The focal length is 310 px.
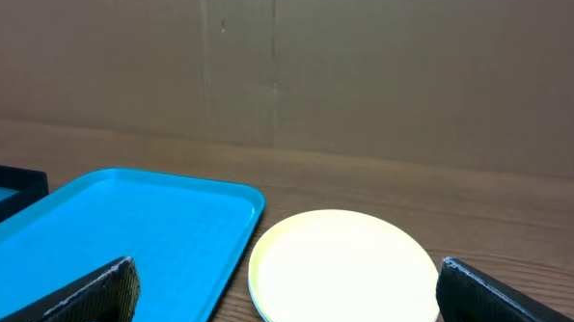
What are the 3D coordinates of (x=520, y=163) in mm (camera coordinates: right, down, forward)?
(424, 4, 563)

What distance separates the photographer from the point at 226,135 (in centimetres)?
67.1

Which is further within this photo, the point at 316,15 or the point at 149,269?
the point at 316,15

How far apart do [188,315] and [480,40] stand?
0.57 metres

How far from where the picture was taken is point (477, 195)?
0.50 m

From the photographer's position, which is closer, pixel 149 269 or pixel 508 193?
pixel 149 269

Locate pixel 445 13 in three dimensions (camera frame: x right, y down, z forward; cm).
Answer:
(25.4, -23.6, 49.7)

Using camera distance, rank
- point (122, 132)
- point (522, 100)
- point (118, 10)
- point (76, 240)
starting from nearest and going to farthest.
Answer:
1. point (76, 240)
2. point (522, 100)
3. point (118, 10)
4. point (122, 132)

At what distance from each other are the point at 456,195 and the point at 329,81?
29.1 centimetres

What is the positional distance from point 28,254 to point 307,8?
1.734 ft

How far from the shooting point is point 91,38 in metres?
0.65

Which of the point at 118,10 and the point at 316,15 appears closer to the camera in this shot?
the point at 316,15

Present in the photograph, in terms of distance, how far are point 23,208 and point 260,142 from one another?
15.70 inches

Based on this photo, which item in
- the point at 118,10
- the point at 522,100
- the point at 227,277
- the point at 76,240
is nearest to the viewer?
the point at 227,277

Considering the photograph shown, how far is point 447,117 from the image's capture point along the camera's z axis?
55.9 centimetres

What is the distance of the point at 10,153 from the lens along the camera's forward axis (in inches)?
23.67

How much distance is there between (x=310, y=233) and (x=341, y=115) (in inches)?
11.57

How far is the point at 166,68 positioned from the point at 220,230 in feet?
1.32

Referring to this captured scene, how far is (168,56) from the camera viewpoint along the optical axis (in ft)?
2.06

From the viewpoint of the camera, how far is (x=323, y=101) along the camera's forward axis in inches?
23.50

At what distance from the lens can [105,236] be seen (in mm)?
384

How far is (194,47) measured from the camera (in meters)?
0.61

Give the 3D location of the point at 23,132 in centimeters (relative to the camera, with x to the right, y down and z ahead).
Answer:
(-60.0, -6.5, 70.5)
